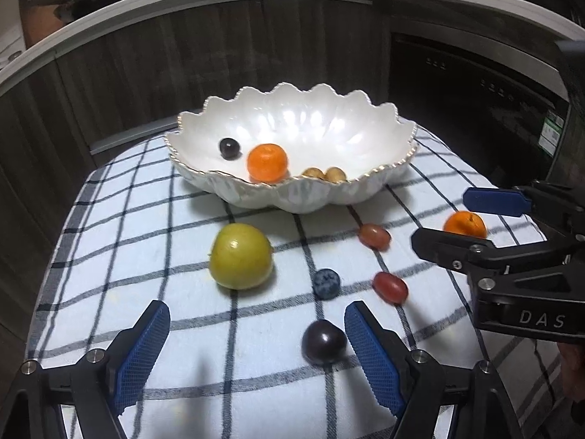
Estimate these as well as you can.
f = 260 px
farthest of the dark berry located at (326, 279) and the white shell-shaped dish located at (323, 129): the white shell-shaped dish
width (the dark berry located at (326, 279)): 2 cm
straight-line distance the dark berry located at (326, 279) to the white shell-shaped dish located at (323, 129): 26 cm
